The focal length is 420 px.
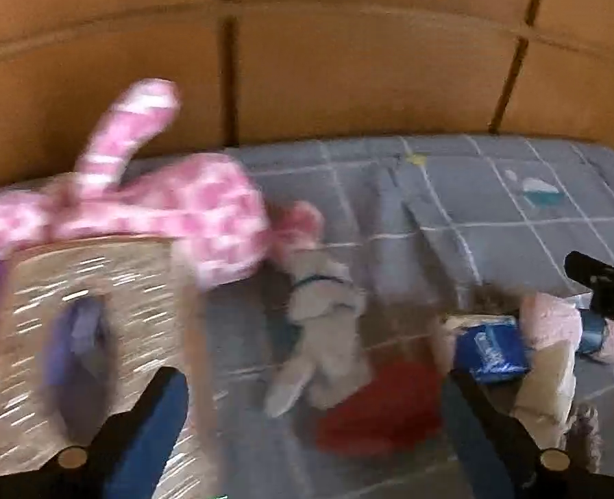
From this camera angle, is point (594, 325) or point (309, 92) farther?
point (309, 92)

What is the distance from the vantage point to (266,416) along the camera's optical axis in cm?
26.1

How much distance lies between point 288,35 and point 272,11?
0.033 meters

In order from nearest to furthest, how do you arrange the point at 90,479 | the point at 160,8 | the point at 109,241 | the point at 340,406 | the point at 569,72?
the point at 90,479, the point at 109,241, the point at 340,406, the point at 160,8, the point at 569,72

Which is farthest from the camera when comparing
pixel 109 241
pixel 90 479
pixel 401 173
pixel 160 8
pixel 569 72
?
pixel 569 72

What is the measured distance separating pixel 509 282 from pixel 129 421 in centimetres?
35.8

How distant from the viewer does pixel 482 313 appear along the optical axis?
333mm

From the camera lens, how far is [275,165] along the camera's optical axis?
17.12 inches

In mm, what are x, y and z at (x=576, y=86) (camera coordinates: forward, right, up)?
(522, 419, 258)

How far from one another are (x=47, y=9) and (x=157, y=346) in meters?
0.356

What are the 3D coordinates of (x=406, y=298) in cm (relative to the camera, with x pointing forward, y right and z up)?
(33.7, 8.1, -4.0)

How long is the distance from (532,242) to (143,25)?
1.492ft

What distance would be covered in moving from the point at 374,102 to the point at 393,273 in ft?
0.788

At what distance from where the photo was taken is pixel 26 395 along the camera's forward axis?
0.150 meters

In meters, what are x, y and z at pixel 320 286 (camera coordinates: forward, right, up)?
(0.312, 0.010, -0.028)

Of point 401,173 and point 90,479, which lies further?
point 401,173

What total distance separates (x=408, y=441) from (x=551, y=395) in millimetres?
111

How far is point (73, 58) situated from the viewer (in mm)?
349

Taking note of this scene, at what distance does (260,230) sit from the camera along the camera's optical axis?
272 mm

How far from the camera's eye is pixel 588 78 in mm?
513

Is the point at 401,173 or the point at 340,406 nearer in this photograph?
the point at 340,406

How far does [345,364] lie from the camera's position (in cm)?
29.2

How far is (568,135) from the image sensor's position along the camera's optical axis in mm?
597
